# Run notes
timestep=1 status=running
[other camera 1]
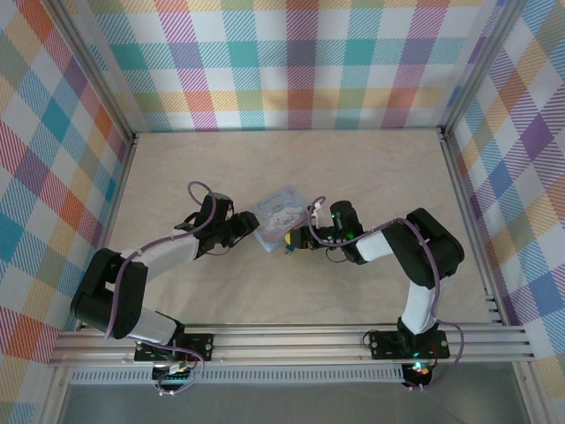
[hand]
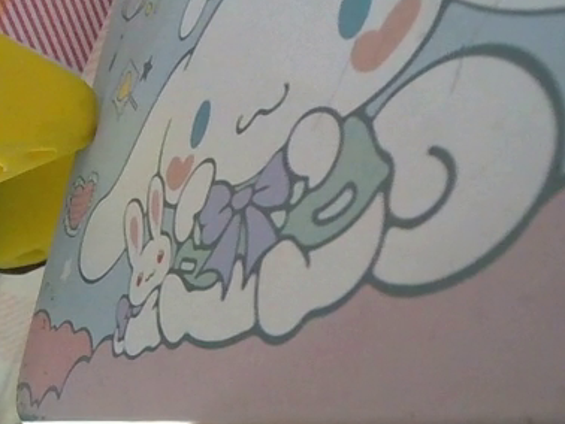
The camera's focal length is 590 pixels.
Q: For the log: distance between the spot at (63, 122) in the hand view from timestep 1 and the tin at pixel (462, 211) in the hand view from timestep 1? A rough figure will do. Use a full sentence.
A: The Euclidean distance from the spot at (63, 122) in the hand view from timestep 1 to the tin at pixel (462, 211) in the hand view from timestep 1 measures 5 in.
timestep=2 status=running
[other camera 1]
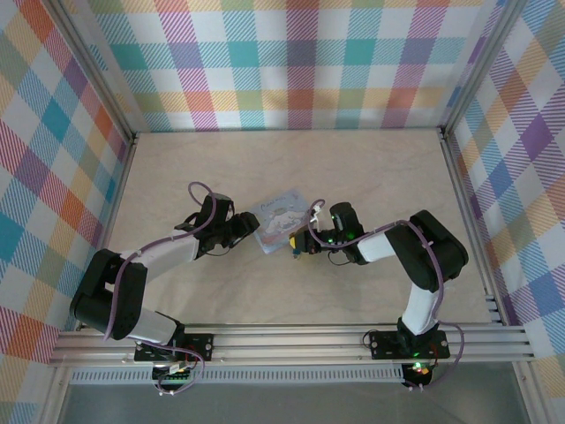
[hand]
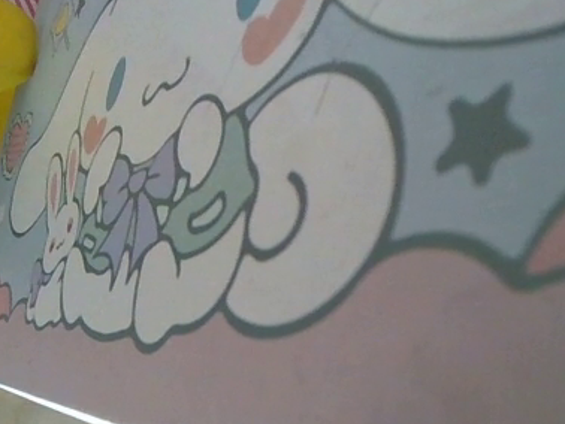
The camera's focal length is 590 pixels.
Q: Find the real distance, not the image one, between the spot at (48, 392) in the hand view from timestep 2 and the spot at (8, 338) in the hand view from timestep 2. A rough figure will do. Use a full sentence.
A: The distance of the spot at (48, 392) in the hand view from timestep 2 from the spot at (8, 338) in the hand view from timestep 2 is about 1 in.
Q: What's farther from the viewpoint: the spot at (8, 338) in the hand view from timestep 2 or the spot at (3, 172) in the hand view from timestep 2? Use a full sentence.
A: Of the spot at (8, 338) in the hand view from timestep 2 and the spot at (3, 172) in the hand view from timestep 2, the one with the larger depth is the spot at (3, 172) in the hand view from timestep 2.
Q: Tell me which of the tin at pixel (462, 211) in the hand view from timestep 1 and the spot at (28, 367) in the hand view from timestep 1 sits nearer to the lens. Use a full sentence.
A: Comparing how far the tin at pixel (462, 211) in the hand view from timestep 1 and the spot at (28, 367) in the hand view from timestep 1 are from the camera, the nearer is the tin at pixel (462, 211) in the hand view from timestep 1.
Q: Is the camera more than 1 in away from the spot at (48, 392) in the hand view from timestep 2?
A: Yep
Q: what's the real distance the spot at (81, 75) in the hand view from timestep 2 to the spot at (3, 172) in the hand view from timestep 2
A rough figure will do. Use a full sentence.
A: Going straight from the spot at (81, 75) in the hand view from timestep 2 to the spot at (3, 172) in the hand view from timestep 2 covers 2 in.
